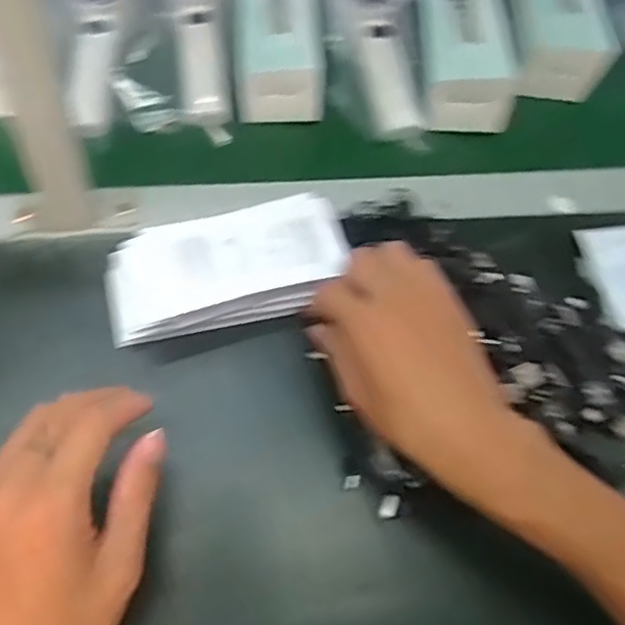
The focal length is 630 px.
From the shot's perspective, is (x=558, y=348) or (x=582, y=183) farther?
(x=582, y=183)

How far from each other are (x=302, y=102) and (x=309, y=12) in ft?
0.24

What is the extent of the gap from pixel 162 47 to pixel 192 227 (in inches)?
8.19

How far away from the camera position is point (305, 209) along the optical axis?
420 mm

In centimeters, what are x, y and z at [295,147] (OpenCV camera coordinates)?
(-1.5, -14.5, 54.6)

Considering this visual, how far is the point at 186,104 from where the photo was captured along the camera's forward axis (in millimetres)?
486

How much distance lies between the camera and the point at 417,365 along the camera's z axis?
34.9cm

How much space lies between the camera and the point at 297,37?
18.76 inches

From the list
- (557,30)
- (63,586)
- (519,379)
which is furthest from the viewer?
(557,30)

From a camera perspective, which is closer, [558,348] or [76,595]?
[76,595]

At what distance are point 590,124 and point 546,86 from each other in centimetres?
9.4

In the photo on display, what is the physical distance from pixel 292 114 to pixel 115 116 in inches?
5.66

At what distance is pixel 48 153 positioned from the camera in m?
0.36

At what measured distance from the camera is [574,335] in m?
0.44

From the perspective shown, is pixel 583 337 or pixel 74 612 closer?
pixel 74 612

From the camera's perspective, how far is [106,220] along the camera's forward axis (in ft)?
1.46

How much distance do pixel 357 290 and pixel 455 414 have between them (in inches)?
3.29

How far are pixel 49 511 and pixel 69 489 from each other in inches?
0.41

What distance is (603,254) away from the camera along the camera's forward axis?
479 millimetres

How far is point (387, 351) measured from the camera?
353 millimetres

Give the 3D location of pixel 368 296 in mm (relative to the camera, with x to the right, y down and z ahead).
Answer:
(30, -10, 370)

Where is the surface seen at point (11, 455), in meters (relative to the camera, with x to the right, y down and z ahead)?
(-0.127, 0.061, 0.264)

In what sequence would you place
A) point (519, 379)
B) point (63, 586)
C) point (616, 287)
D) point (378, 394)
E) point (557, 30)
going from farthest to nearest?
point (557, 30) → point (616, 287) → point (519, 379) → point (378, 394) → point (63, 586)
